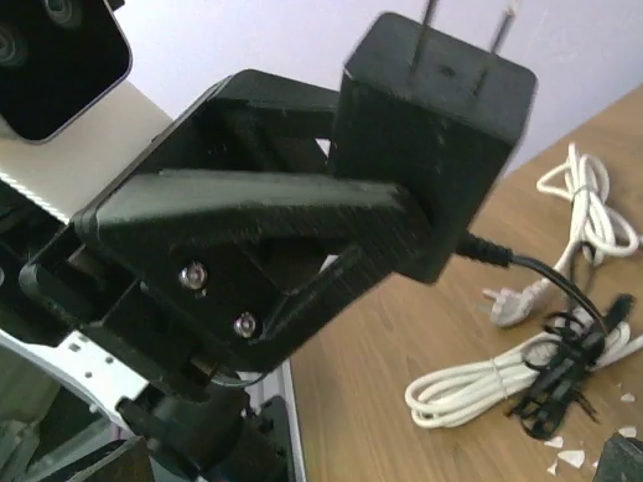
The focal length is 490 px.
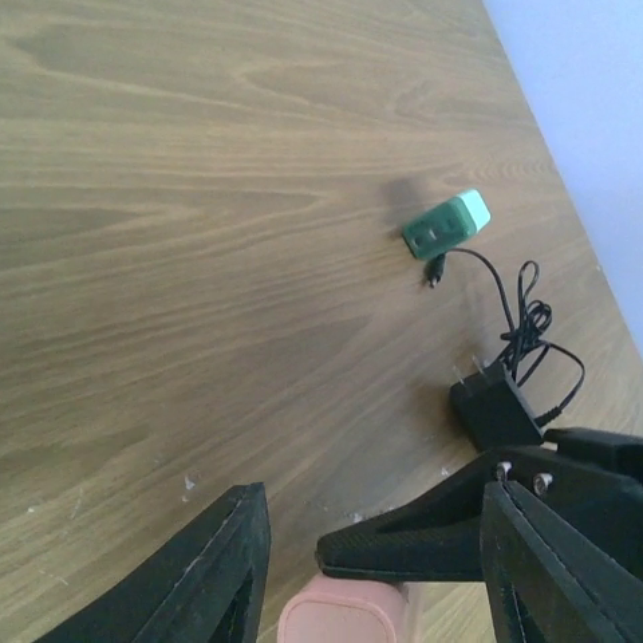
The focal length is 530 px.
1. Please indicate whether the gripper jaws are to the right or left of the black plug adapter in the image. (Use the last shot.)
left
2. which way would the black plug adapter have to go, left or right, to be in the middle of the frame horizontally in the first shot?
left
